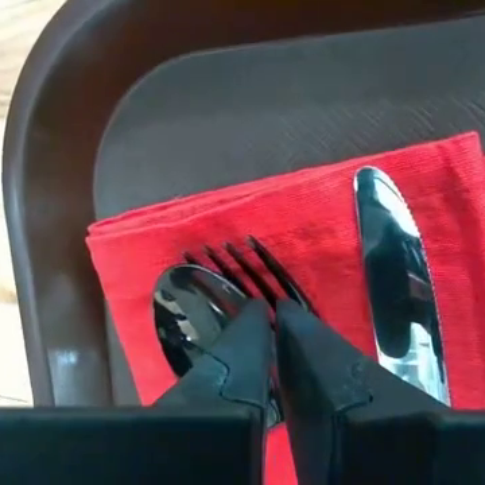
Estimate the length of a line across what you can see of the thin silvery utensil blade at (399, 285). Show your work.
Physical span ≈ 1.5 cm
Edge pixels: (367, 291), (430, 281)
Span in pixels = √((430 − 367)² + (291 − 281)²) = 64 px
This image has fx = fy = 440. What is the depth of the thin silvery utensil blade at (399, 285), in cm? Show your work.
Distance from the camera = focal length × physical span / span in pixels = 440 × 1.5 / 64 = 10.3 cm
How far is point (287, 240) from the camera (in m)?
0.11
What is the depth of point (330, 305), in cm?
11.4
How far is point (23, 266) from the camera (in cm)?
14.7
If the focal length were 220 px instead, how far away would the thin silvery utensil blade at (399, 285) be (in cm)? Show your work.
Distance from the camera = focal length × physical span / span in pixels = 220 × 1.5 / 64 = 5.2 cm
